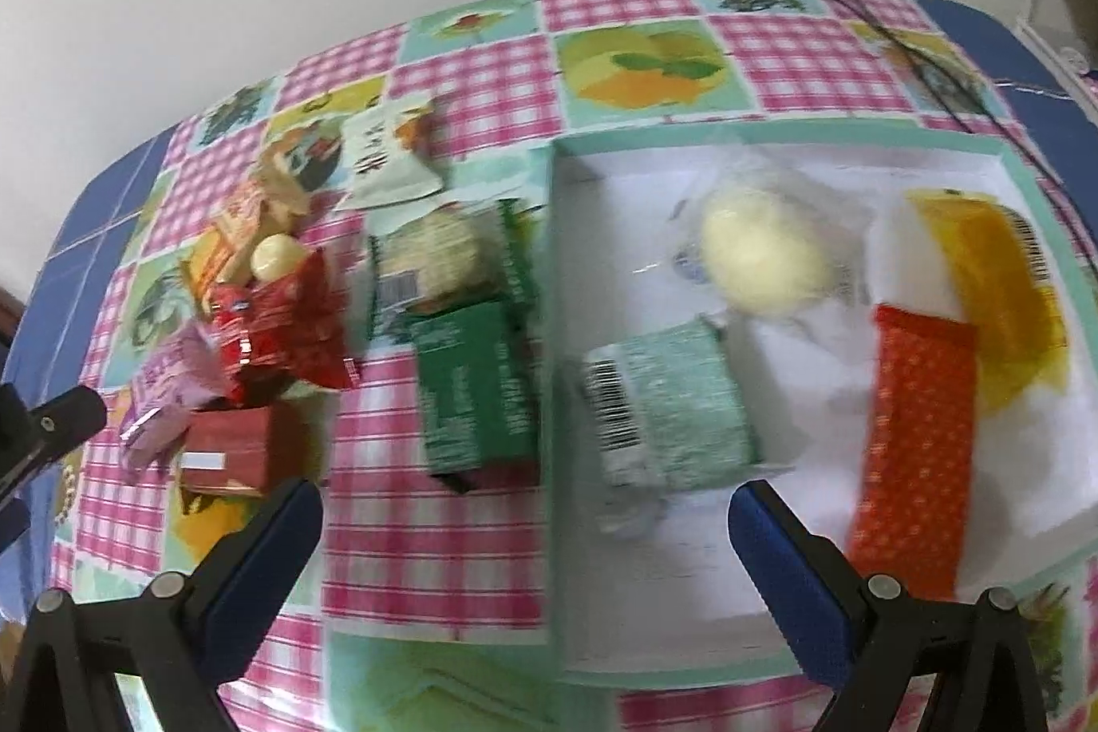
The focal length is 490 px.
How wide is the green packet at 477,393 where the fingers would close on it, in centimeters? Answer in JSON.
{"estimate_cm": 4.4}
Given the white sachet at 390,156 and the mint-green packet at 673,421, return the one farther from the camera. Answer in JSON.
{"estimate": "white sachet"}
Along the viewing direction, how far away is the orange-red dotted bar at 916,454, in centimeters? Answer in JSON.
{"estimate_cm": 14.1}
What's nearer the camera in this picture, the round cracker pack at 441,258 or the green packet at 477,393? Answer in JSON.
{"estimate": "green packet"}
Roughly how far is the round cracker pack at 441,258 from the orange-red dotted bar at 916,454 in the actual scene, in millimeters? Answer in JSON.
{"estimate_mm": 223}
